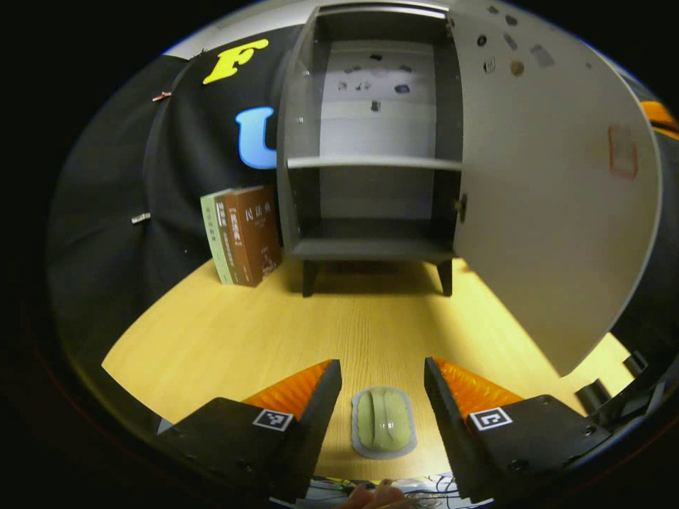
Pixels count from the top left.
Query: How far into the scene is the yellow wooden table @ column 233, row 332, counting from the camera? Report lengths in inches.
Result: 15.8 inches
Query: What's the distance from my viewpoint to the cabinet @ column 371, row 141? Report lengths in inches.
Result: 23.8 inches
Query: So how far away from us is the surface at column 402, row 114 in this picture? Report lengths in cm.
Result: 54.6 centimetres
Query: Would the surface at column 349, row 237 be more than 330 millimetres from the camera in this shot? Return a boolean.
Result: True
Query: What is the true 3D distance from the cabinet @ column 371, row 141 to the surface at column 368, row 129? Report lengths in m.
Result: 0.046 metres
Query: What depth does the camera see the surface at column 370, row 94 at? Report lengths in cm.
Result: 52.9 centimetres
